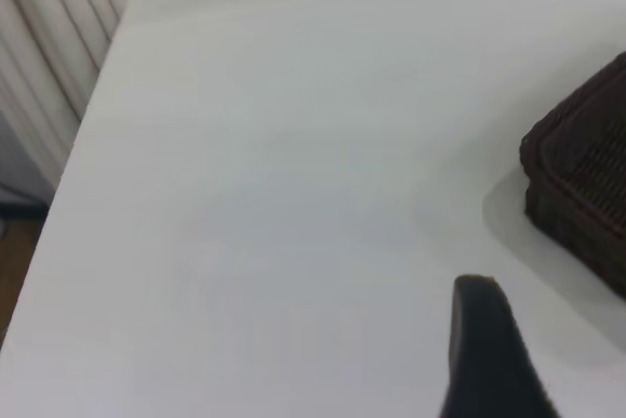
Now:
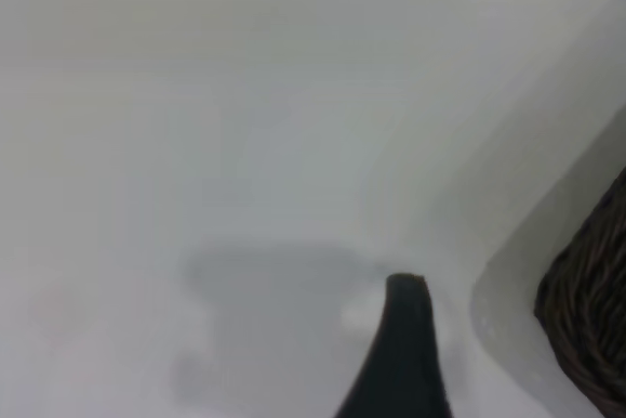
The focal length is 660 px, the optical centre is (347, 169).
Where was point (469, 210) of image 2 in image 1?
[485, 151]
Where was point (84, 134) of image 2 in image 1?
[243, 91]
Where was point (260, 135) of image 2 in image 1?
[350, 100]
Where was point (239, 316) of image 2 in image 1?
[329, 195]
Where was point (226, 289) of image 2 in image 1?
[322, 179]
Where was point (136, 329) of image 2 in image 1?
[264, 195]
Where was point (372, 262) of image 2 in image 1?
[418, 174]
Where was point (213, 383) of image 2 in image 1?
[309, 229]
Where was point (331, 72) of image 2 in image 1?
[398, 70]
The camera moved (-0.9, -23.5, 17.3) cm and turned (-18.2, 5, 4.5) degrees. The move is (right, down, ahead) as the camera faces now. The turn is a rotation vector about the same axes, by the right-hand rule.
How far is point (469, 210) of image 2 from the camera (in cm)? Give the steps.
Same point in image 1: (485, 151)
Lens distortion: small
Corrected for the turn = (485, 151) rotated by (18.2, -5, -4.5) degrees = (422, -75)
Shift in y = -75 - 210 = -285 px
Pixels from centre = -75 - 169 = -244 px
Depth = (focal length * move down - pixels from centre * move ahead) / shift = (660 * (-23.5) - (-244) * 17.3) / (-285) = (-15510 - (-4221.2)) / (-285) = -11288.8 / (-285) = 39.6 cm
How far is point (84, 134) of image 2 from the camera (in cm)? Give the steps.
Same point in image 1: (243, 91)
Lens distortion: small
Corrected for the turn = (243, 91) rotated by (18.2, -5, -4.5) degrees = (154, -129)
Shift in y = -129 - 134 = -263 px
Pixels from centre = -129 - 169 = -298 px
Depth = (focal length * move down - pixels from centre * move ahead) / shift = (660 * (-23.5) - (-298) * 17.3) / (-263) = (-15510 - (-5155.4)) / (-263) = -10354.6 / (-263) = 39.4 cm
